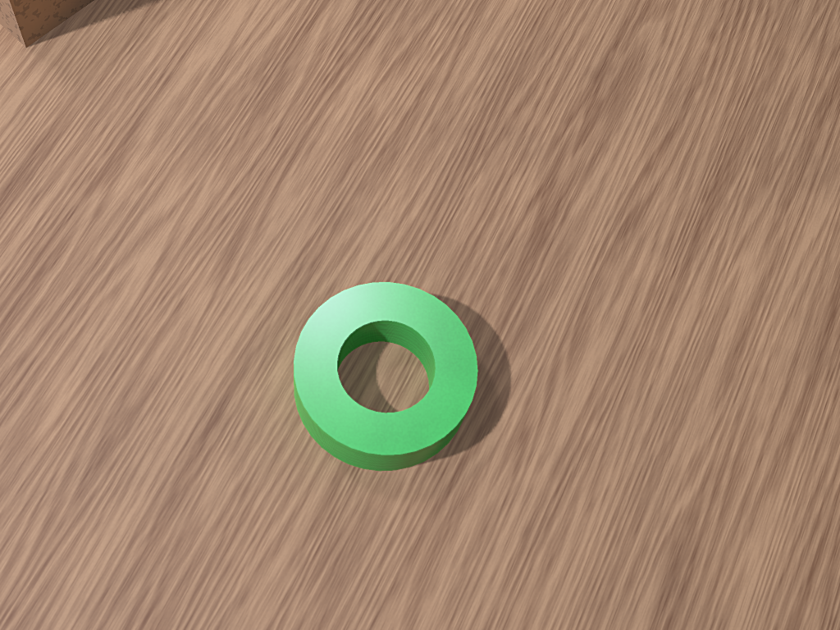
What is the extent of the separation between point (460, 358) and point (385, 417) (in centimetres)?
3.2

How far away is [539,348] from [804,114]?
0.497 ft

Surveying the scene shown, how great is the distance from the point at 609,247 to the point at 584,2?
0.11 metres

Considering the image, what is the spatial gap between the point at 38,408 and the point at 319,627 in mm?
116

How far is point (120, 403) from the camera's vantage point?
37.3 centimetres

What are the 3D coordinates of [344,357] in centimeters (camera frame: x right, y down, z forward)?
(-2.6, 1.4, 38.7)

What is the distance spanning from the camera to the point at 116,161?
408 millimetres

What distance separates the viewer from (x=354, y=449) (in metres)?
0.36

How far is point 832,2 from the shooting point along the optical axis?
47.2 centimetres

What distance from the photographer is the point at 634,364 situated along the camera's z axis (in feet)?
1.30

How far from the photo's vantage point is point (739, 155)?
0.44 meters

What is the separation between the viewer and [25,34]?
1.368 ft

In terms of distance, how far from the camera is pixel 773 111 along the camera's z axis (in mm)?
447

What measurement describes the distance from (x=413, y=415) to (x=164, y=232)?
0.371 ft

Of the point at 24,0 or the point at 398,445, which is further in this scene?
the point at 24,0

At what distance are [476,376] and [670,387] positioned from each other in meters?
0.07

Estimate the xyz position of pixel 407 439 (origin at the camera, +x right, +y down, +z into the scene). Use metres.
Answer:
(-0.004, 0.039, 0.359)

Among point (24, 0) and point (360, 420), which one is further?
point (24, 0)

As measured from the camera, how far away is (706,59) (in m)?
0.45

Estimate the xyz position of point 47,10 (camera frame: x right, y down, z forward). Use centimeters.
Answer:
(-13.7, -11.2, 41.7)

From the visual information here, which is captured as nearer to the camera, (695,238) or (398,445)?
(398,445)
